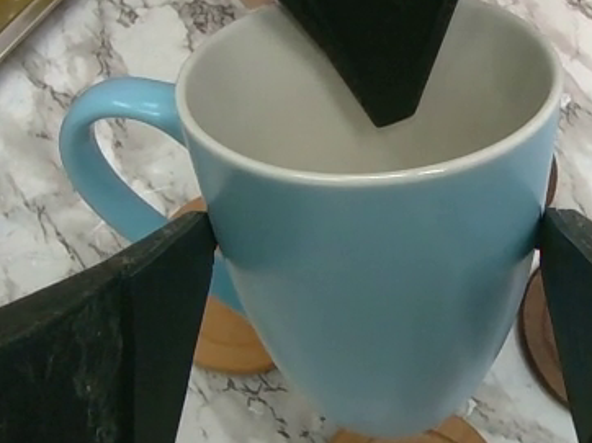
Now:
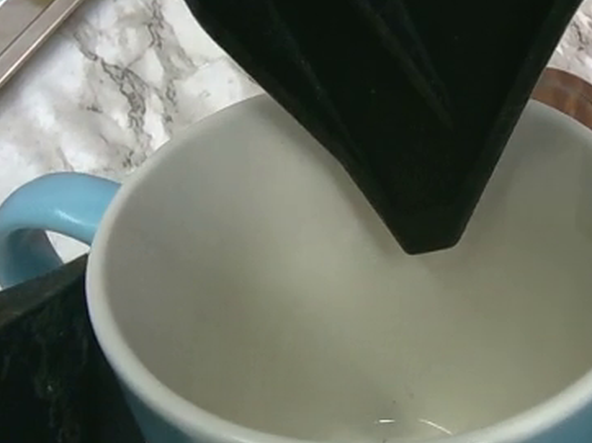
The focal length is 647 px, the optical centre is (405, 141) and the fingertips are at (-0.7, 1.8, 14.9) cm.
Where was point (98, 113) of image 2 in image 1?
[48, 140]
